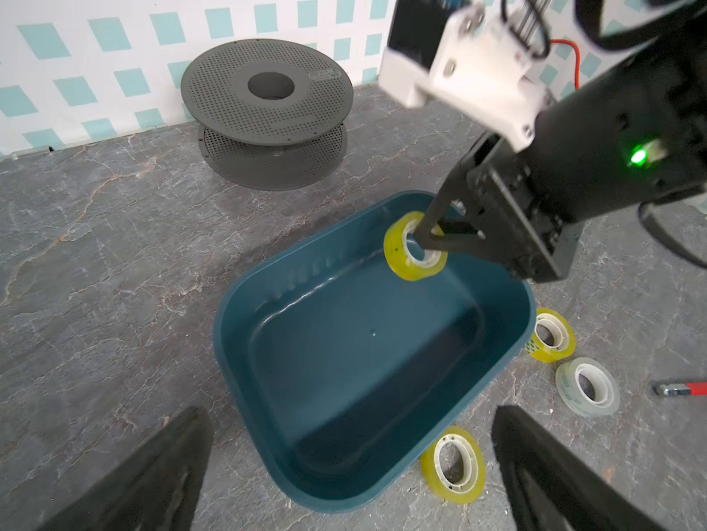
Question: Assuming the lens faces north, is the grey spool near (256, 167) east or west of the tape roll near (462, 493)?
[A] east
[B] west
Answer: [B]

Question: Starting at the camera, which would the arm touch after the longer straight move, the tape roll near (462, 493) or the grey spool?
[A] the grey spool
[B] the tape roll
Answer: [A]

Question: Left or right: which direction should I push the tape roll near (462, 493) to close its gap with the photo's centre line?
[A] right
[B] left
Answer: [B]

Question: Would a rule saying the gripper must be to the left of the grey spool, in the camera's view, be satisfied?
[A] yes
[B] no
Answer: [B]

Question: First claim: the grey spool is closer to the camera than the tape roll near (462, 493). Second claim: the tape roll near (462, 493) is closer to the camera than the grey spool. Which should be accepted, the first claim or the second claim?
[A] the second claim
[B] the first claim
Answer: [A]

